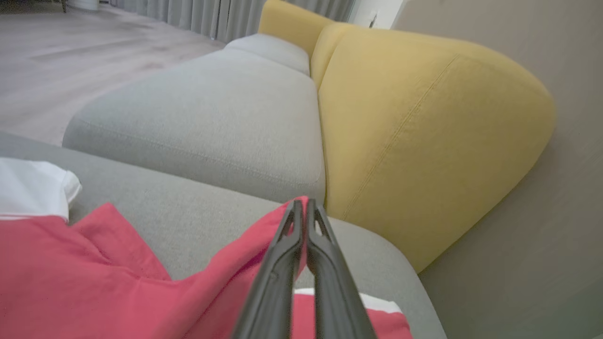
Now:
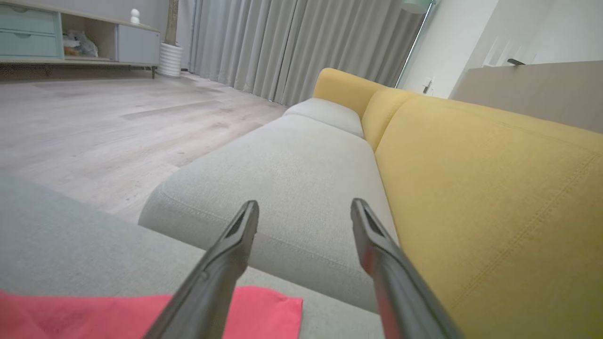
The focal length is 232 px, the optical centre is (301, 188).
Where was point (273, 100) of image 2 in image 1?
[215, 37]
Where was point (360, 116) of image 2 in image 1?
[308, 54]
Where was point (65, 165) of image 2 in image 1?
out of view
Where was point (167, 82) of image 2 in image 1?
[84, 17]
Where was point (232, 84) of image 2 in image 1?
[165, 19]
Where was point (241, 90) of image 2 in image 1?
[176, 26]
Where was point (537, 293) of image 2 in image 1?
[413, 177]
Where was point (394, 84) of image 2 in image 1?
[345, 19]
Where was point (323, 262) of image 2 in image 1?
[247, 173]
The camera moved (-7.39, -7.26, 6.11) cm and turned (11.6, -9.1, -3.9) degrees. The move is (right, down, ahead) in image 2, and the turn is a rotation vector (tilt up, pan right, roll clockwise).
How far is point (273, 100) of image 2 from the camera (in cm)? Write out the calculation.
Match in image 1: (215, 37)
Lens distortion: small
With the camera's turn undone = (215, 37) rotated by (-11.6, 9.1, 3.9) degrees = (269, 98)
Disparity in x = 269 - 273 = -4 px, too small to triangulate
Estimated depth ≈ 343.2 cm
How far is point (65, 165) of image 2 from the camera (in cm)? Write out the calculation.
Match in image 1: out of view, so can't triangulate
Estimated depth ≈ 90.9 cm
